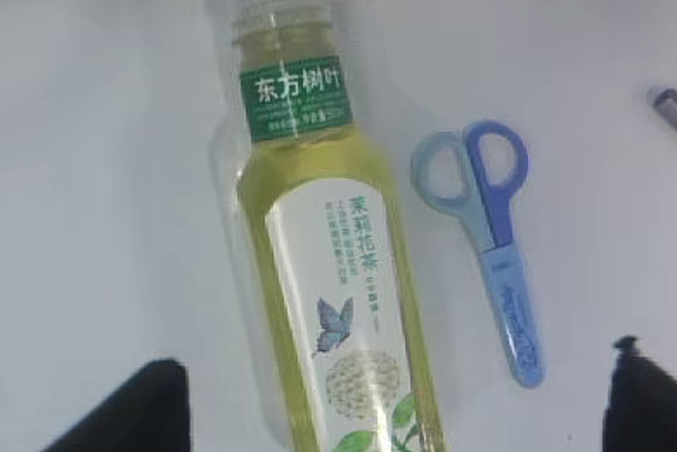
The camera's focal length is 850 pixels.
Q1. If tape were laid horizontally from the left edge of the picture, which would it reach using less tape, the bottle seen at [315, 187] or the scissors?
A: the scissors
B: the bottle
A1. B: the bottle

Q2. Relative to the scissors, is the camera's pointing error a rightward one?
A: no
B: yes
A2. A: no

